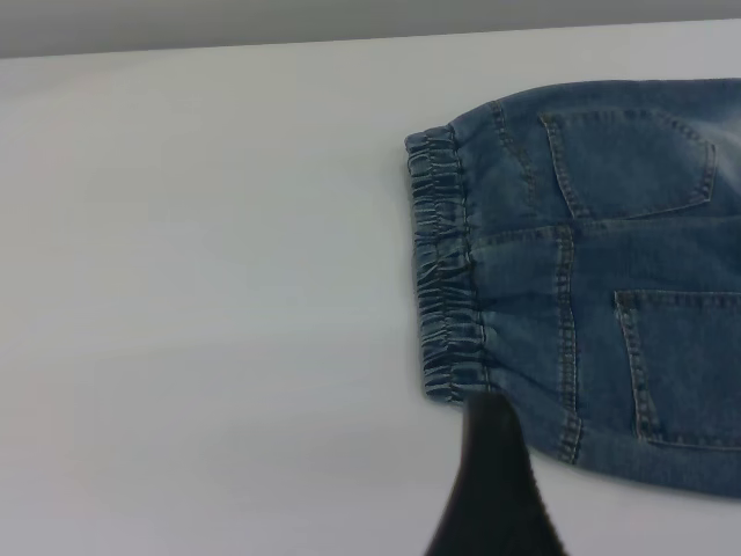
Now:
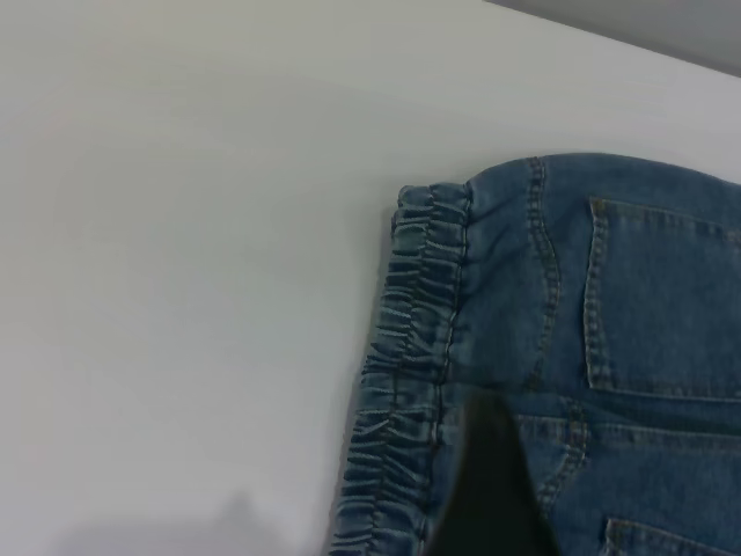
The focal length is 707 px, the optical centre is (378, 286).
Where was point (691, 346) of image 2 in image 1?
[645, 183]
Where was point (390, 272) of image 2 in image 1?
[414, 189]
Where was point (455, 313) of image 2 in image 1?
[464, 198]
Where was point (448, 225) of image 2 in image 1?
[443, 150]
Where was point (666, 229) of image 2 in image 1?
[602, 120]
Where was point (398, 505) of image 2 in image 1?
[460, 311]
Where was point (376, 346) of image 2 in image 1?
[418, 233]
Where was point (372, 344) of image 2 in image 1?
[415, 233]
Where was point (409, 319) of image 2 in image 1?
[435, 211]
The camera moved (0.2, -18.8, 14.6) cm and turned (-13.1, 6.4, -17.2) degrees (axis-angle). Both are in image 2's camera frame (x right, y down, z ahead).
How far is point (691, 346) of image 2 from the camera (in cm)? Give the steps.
Match in image 1: (645, 183)
Lens distortion: small
Corrected for the turn = (645, 183) rotated by (13.1, -6.4, 17.2) degrees = (612, 94)
Disparity in y = 94 − 346 = -252 px
Pixels from centre = 94 − 286 = -192 px
Depth = (focal length × move down − pixels from centre × move ahead) / disparity = (707 × (-18.8) − (-192) × 14.6) / (-252) = (-13291.6 − (-2803.2)) / (-252) = -10488.4 / (-252) = 41.6 cm
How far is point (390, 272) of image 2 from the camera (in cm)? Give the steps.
Match in image 1: (414, 189)
Lens distortion: small
Corrected for the turn = (414, 189) rotated by (13.1, -6.4, 17.2) degrees = (389, 23)
Disparity in y = 23 − 272 = -249 px
Pixels from centre = 23 − 286 = -263 px
Depth = (focal length × move down − pixels from centre × move ahead) / disparity = (707 × (-18.8) − (-263) × 14.6) / (-249) = (-13291.6 − (-3839.8)) / (-249) = -9451.8 / (-249) = 38.0 cm
